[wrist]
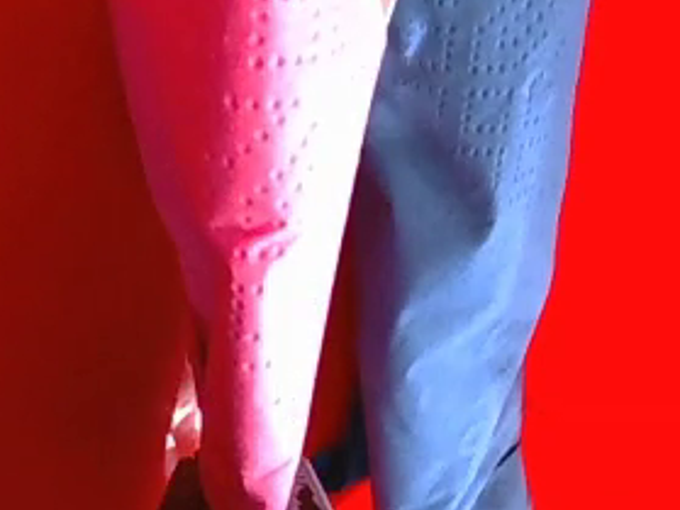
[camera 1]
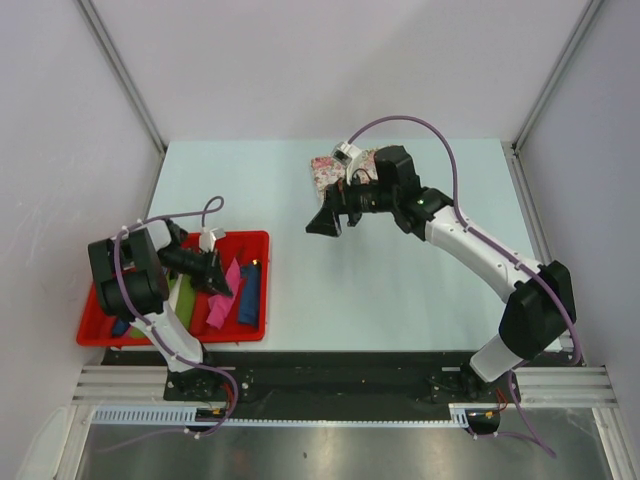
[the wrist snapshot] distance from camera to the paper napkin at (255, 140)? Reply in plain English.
It's about 8.1 centimeters away.
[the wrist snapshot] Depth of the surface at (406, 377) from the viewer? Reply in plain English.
Its depth is about 15.4 centimeters.
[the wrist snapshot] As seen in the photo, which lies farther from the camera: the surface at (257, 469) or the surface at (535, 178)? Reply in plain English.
The surface at (535, 178) is deeper.
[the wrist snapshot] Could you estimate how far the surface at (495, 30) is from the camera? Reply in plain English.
It's about 12.2 centimeters away.
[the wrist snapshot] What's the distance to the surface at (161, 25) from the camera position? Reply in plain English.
The camera is 8.1 centimeters from the surface at (161, 25).
